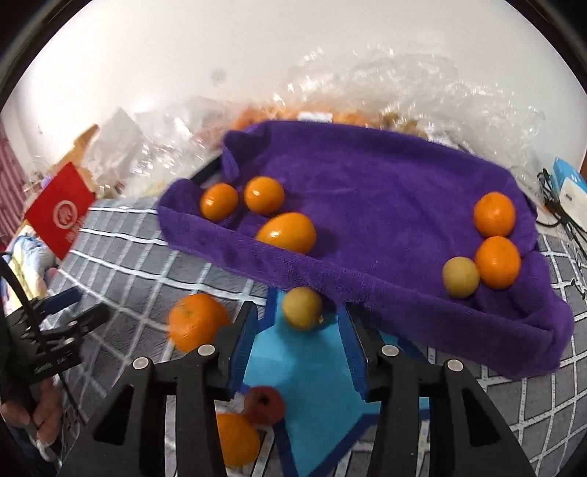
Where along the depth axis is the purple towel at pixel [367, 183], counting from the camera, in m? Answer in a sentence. The purple towel at pixel [367, 183] has a depth from the camera of 0.213 m.
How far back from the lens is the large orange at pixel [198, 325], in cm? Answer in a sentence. From the viewpoint of this photo, the large orange at pixel [198, 325] is 11.2 cm away.
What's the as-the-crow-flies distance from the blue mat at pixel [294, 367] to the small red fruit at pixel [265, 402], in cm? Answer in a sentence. The blue mat at pixel [294, 367] and the small red fruit at pixel [265, 402] sit about 3.0 cm from each other.
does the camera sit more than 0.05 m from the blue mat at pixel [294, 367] yes
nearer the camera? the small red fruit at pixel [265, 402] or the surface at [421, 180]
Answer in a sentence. Looking at the small red fruit at pixel [265, 402] and the surface at [421, 180], what sits nearer the lens is the small red fruit at pixel [265, 402].
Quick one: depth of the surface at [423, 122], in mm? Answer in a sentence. The camera is separated from the surface at [423, 122] by 230 mm.
